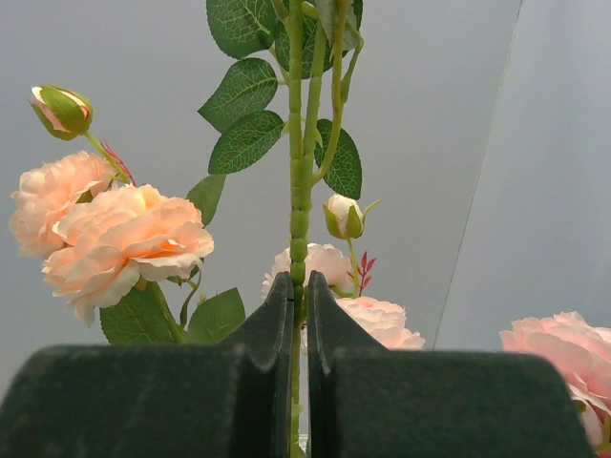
Could you work out the distance between the spot at pixel [335, 169] and the spot at pixel [544, 210]?
A: 119 mm
B: 412 mm
C: 768 mm
D: 221 mm
B
Depth of the spot at pixel [335, 169] from the viewer?
A: 237 mm
B: 159 mm
B
Depth reading at the spot at pixel [66, 31]?
A: 282 mm
B: 471 mm
B
Taking the spot at pixel [84, 156] as the closer one, how much farther is the spot at pixel [531, 284]?
A: 433 mm
B: 251 mm
B
Find the distance between the spot at pixel [547, 42] and the camera.
A: 696 mm
B: 476 mm
B
Find the depth of the spot at pixel [544, 210].
A: 459 mm
B: 871 mm
A
Find the real distance, not the image one, between the spot at pixel [547, 42] and the spot at pixel [84, 156].
A: 548 mm
B: 814 mm
A
